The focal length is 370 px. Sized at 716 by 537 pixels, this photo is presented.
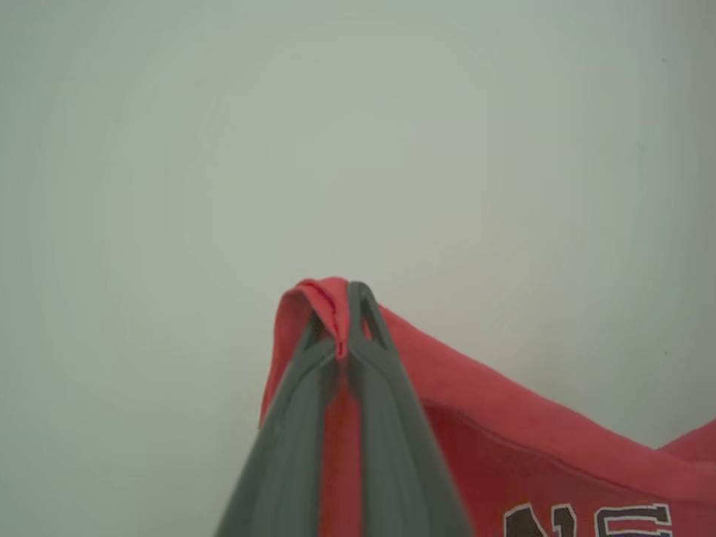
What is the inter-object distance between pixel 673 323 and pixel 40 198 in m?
0.72

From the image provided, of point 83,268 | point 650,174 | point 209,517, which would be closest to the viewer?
point 83,268

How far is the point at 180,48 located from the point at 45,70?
4.27 inches

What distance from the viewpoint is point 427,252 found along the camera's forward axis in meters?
0.34

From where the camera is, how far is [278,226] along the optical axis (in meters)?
0.29

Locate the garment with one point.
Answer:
(532, 462)

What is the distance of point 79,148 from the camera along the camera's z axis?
237 mm

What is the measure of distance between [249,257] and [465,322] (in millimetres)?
218

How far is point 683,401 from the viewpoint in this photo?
1.769 ft

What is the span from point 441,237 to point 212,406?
247mm

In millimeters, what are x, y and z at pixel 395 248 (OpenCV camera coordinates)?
(34, -18, 331)

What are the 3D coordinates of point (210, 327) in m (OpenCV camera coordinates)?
(-0.115, 0.046, 0.280)

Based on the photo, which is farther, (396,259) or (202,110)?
(396,259)

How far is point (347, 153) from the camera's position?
309mm

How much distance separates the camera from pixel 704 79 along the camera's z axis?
60.3 centimetres

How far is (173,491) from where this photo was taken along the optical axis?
0.937 feet

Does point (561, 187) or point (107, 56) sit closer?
point (107, 56)

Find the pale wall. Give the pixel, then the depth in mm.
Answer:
(85, 187), 237 mm

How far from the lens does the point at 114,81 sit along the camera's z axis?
0.873ft
